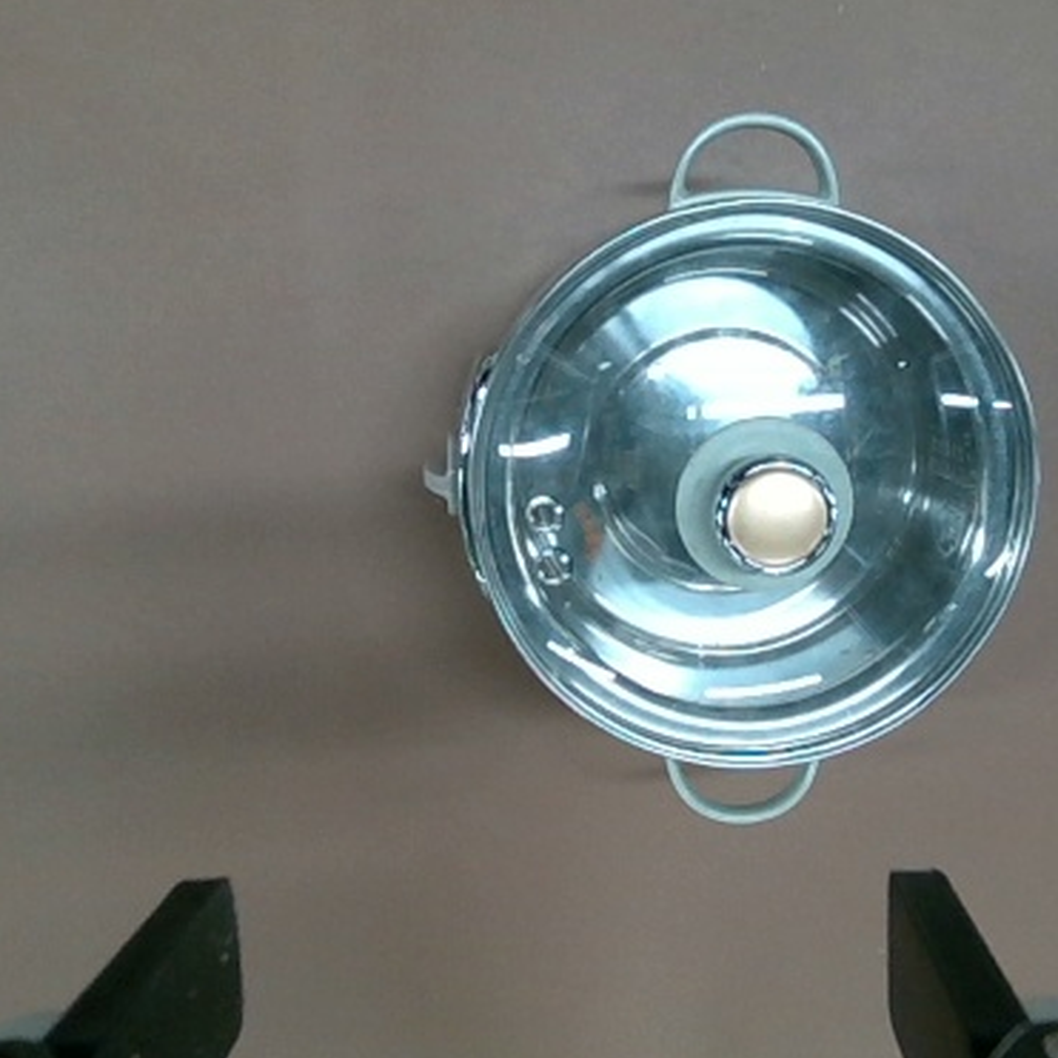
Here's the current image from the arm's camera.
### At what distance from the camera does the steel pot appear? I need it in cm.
41.8 cm

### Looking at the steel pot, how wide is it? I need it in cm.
24.3 cm

